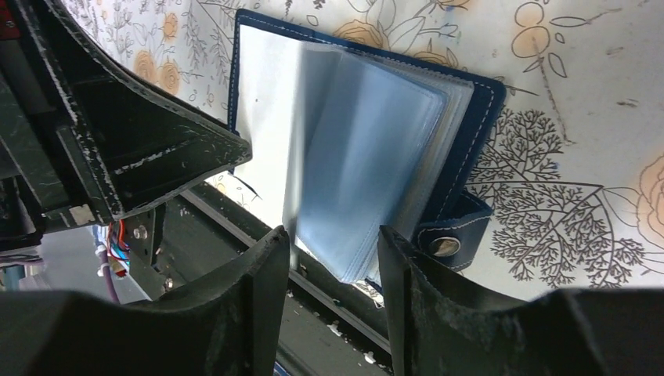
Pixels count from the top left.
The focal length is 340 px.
Where is the card holder near [450, 226] left-right relative to the gripper fingers, and how far?
a. 4.4 cm left
b. 4.4 cm right

b

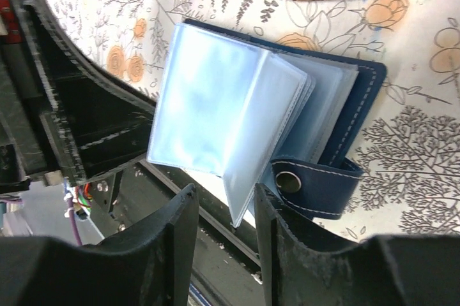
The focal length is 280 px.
Where is the card holder near [314, 183] left-right relative to the gripper fingers, and how far?
a. 4.0 cm left
b. 4.0 cm right

b

